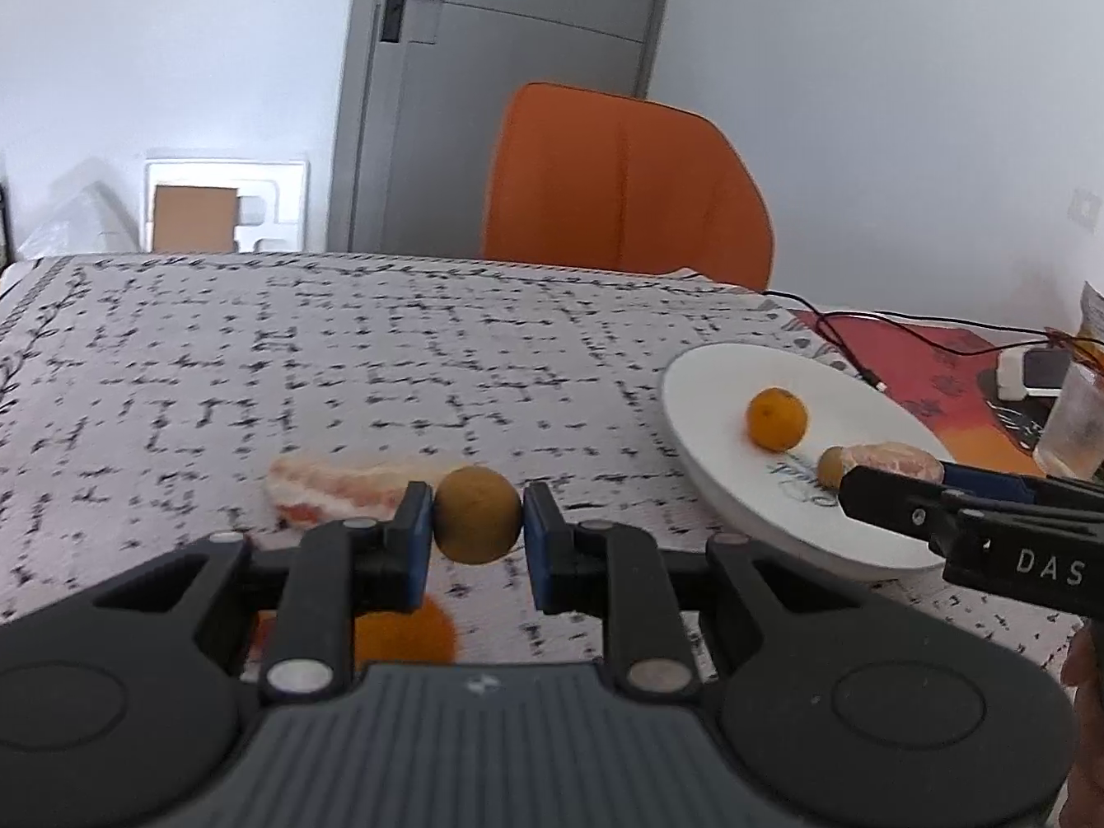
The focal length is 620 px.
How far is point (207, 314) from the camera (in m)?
0.371
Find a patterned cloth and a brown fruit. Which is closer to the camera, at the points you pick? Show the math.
Patterned cloth: pixel (109, 420), depth ≈ 26.2 cm
Brown fruit: pixel (475, 509), depth ≈ 13.7 cm
Comparison: 13.7 < 26.2
Answer: brown fruit
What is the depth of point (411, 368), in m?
0.350
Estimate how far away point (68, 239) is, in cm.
125.6
